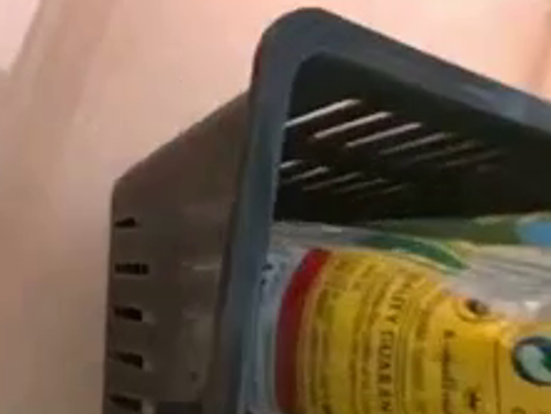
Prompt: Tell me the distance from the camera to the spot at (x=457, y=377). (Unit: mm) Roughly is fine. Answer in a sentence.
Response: From where the picture was taken, the spot at (x=457, y=377) is about 109 mm away.

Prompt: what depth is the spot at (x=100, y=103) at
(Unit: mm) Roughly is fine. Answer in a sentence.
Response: From where the picture was taken, the spot at (x=100, y=103) is about 166 mm away.

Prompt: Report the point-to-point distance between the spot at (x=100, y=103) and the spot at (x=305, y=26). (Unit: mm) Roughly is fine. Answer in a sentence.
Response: Measured in 3D, the distance from the spot at (x=100, y=103) to the spot at (x=305, y=26) is 78 mm.

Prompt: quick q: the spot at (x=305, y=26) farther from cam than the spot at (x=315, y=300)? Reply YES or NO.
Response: NO

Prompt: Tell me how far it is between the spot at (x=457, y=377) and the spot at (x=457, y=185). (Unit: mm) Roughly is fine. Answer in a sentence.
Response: The actual distance between the spot at (x=457, y=377) and the spot at (x=457, y=185) is close to 40 mm.

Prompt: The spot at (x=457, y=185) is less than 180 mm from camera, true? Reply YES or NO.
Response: YES

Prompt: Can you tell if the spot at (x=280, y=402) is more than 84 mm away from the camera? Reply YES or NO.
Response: YES

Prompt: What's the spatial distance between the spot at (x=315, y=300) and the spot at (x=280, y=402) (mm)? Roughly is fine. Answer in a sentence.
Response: The spot at (x=315, y=300) and the spot at (x=280, y=402) are 18 mm apart.

